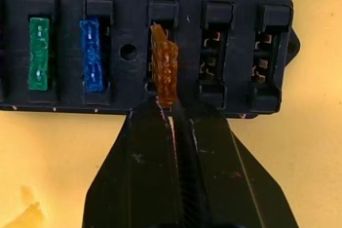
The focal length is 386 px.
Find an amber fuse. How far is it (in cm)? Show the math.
Location: (165, 64)
Edges: (163, 30), (166, 108)
Apparent size = √((166 − 163)² + (108 − 30)²) = 78 px
Actual size ≈ 2.2 cm
Distance from the camera = focal length × actual size ÷ apparent size = 386 × 2.2 ÷ 78 = 10.9 cm
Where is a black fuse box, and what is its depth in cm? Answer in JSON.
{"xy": [123, 87], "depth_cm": 11.5}
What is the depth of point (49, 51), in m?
0.109
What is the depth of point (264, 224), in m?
0.060
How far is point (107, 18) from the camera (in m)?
0.110
